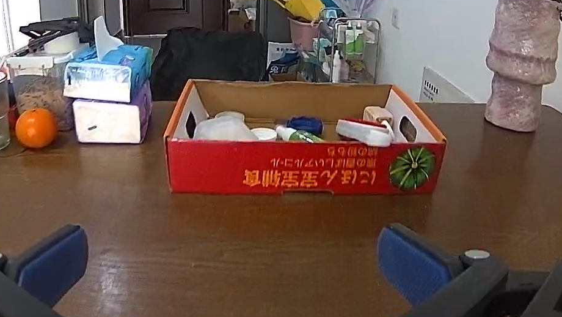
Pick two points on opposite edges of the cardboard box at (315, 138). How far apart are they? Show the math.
Physical size ≈ 32.2 cm
Edge pixels: (164, 136), (445, 141)
Size in the image = √((445 − 164)² + (141 − 136)²) = 281 px
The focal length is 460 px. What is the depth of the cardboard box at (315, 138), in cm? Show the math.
Distance = focal length × physical size ÷ size in the image = 460 × 32.2 ÷ 281 = 52.7 cm
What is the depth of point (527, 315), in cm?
6.5
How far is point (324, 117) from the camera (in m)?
0.711
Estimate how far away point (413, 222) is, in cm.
46.1
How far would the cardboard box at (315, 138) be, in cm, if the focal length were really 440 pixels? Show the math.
Distance = focal length × physical size ÷ size in the image = 440 × 32.2 ÷ 281 = 50.4 cm
